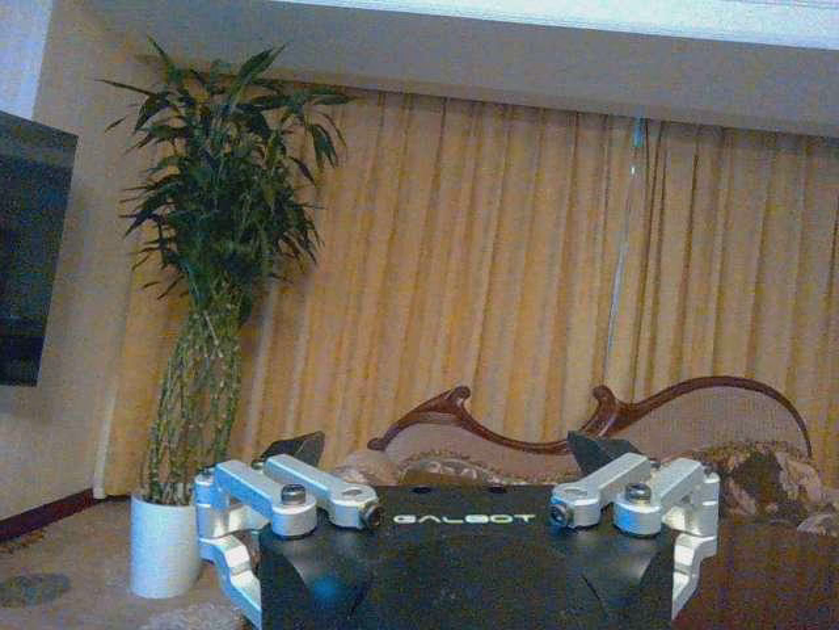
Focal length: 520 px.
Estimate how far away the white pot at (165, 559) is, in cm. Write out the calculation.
Real size ≈ 34.7 cm
Edges: (165, 505), (165, 596)
Size in the image = 596 - 505 = 91 px
Distance from the camera = focal length * real size / size in the image = 520 * 34.7 / 91 = 198.3 cm
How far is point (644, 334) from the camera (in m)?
2.552
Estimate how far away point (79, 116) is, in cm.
224.1
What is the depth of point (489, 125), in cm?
268.0
